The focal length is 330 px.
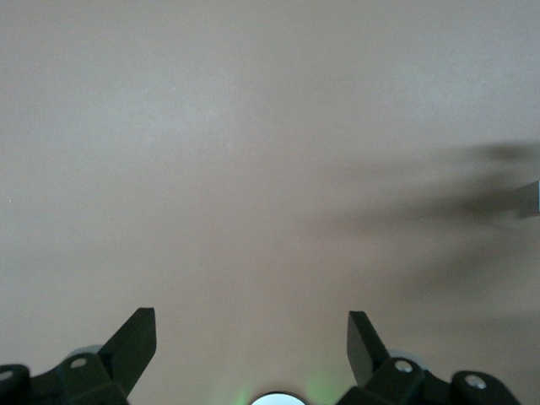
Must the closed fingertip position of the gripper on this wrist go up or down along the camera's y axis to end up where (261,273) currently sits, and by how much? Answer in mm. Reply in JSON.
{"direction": "down", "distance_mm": 70}

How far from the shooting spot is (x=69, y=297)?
2.158ft

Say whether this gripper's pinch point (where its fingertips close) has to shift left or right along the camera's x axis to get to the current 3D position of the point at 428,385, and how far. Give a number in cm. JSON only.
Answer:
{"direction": "right", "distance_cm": 5.9}

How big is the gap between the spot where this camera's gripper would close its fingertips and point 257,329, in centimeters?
53.4

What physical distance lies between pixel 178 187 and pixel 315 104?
293mm

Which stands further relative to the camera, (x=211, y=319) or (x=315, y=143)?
(x=211, y=319)

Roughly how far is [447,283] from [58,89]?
31.90 inches

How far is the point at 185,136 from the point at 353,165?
1.013 feet

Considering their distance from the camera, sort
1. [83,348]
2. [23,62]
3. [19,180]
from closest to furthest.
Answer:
[23,62]
[19,180]
[83,348]

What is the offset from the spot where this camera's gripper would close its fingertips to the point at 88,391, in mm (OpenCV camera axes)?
(-40, -12, -76)

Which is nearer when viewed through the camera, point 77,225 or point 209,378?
point 77,225

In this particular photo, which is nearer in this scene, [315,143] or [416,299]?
[315,143]

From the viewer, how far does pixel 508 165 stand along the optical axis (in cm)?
58.8

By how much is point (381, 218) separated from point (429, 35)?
1.060 ft

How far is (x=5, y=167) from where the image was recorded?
0.608 m

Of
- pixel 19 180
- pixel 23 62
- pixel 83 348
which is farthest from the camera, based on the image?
pixel 83 348

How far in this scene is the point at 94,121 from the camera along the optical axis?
0.588m

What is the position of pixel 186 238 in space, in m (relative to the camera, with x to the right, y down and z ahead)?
(-0.166, 0.062, 0.628)

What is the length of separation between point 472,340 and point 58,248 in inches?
33.40

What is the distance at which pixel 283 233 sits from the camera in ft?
2.041

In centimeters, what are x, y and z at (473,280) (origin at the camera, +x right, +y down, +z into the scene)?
(39.2, 14.5, 63.2)

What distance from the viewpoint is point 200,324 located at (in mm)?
664

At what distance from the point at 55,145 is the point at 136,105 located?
0.172 metres

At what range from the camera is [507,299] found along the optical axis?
2.091 ft

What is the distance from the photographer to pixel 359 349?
0.131 m

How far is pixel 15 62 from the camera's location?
57.1cm

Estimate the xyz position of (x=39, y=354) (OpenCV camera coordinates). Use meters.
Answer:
(-0.493, 0.314, 0.685)
